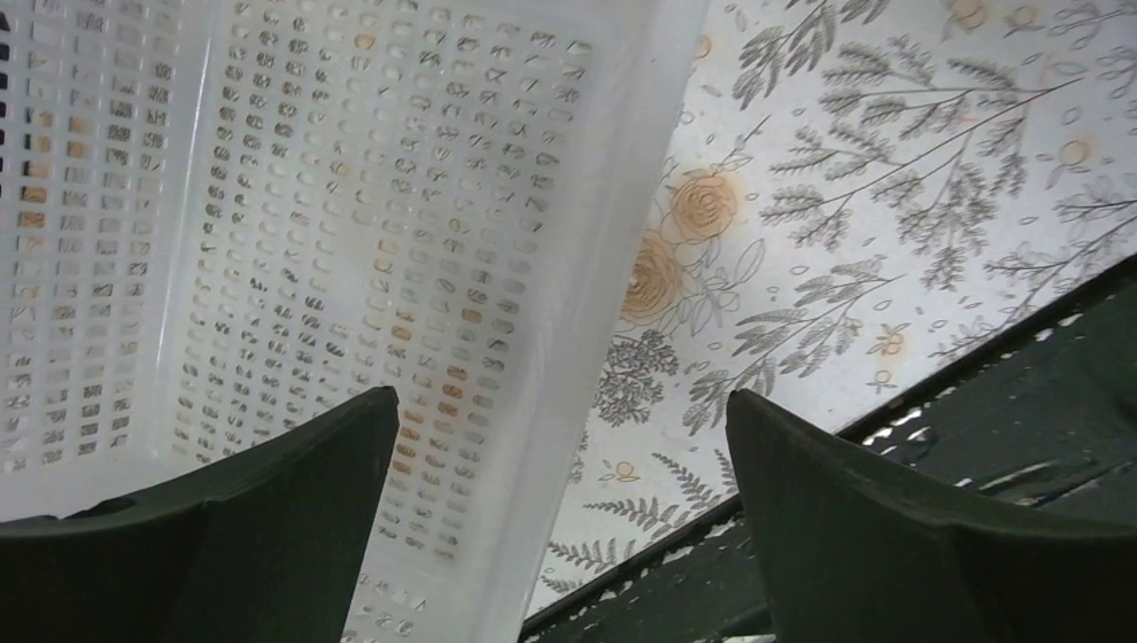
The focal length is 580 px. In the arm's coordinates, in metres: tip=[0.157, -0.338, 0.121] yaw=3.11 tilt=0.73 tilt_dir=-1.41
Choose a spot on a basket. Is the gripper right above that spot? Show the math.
Basket: pixel (325, 188)
Going straight down, the gripper lands at: (609, 329)
Gap right in the image ≈ -0.137 m
Gap up in the image ≈ 0.065 m
Image right, in the arm's axes = (cos(yaw), sin(yaw)) = (cos(3.11), sin(3.11)) = (-1.000, 0.032)
Image up, in the arm's axes = (-sin(yaw), cos(yaw)) = (-0.032, -1.000)
Move = gap right × image right + gap up × image up = -0.137 × (-1.000, 0.032) + 0.065 × (-0.032, -1.000) = (0.135, -0.069) m
New position = tip + move = (0.157, -0.338) + (0.135, -0.069) = (0.292, -0.407) m
Distance to move = √(0.135² + (-0.069)²) = 0.152 m
Lined up (within 0.02 m)? 0.152 ≥ 0.02, so no
